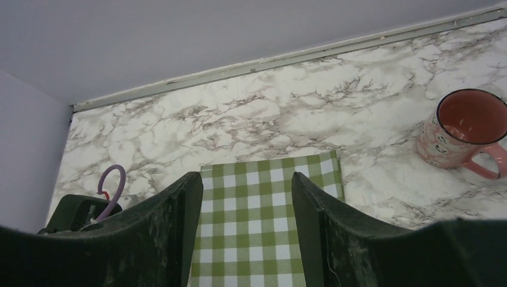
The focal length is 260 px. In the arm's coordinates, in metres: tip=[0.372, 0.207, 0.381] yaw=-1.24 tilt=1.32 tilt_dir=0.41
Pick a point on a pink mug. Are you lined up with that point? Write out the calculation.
Pink mug: pixel (463, 131)
Where the gripper would land if lowered vertically: (311, 238)
Offset right in the image ≈ 0.264 m
Offset up in the image ≈ 0.151 m
Image right, in the arm's axes = (cos(yaw), sin(yaw)) = (cos(-1.24), sin(-1.24)) = (0.325, -0.946)
Image up, in the arm's axes = (-sin(yaw), cos(yaw)) = (0.946, 0.325)
Move = offset right · image right + offset up · image up = 0.264 · (0.325, -0.946) + 0.151 · (0.946, 0.325) = (0.229, -0.201) m
Target = tip + move = (0.372, 0.207) + (0.229, -0.201) = (0.601, 0.006) m
Length of the move = √(0.229² + (-0.201)²) = 0.305 m
Lined up (within 0.02 m)? 0.305 ≥ 0.02, so no
